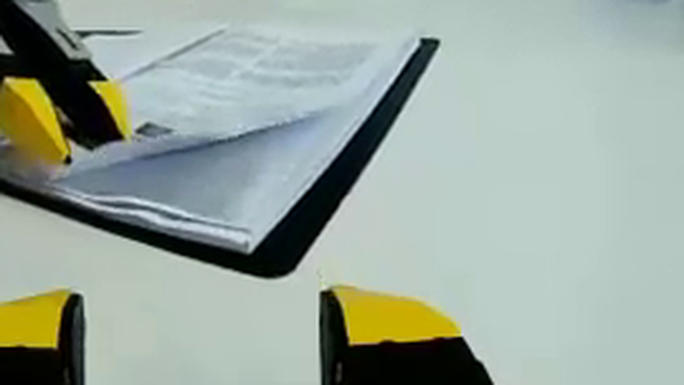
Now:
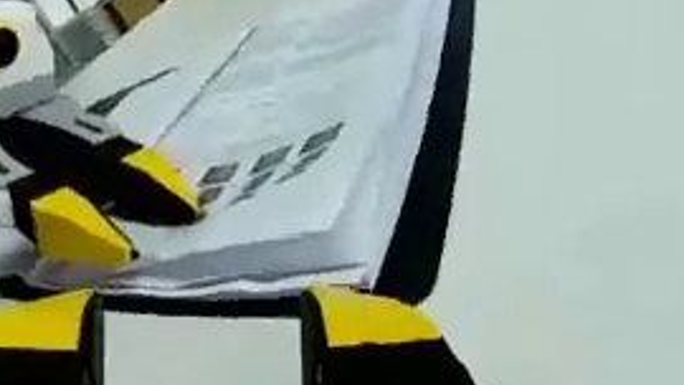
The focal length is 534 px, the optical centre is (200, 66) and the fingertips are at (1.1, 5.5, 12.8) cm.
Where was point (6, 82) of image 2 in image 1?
out of view
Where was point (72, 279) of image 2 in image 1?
[9, 167]
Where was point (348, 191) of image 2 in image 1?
[256, 179]
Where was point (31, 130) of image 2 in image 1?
[19, 18]
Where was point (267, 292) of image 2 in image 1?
[168, 228]
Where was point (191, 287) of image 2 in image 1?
[109, 204]
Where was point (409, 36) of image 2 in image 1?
[355, 86]
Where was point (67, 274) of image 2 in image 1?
[6, 161]
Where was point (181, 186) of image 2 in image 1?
[124, 126]
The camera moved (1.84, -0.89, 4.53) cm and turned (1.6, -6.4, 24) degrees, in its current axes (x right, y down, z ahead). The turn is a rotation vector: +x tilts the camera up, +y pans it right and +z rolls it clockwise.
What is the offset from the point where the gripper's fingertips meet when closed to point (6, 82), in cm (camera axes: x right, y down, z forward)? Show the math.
In image 1: out of view, so can't triangulate
Estimated depth ≈ 28.3 cm
Right of the camera ≈ -10.8 cm
Down from the camera ≈ 0.9 cm
From the fingertips = (right, down, depth) - fingertips = (-10.8, 0.9, 28.3) - (1.1, 5.5, 12.8) = (-11.9, -4.6, 15.5) cm
Between the fingers? no
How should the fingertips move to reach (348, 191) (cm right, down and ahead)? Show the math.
In image 1: (256, 179)
Lens distortion: too large to triangulate
Estimated depth ≈ 17.2 cm
Right of the camera ≈ 5.0 cm
Down from the camera ≈ 4.3 cm
From the fingertips = (right, down, depth) - fingertips = (5.0, 4.3, 17.2) - (1.1, 5.5, 12.8) = (3.9, -1.2, 4.4) cm
Between the fingers? no
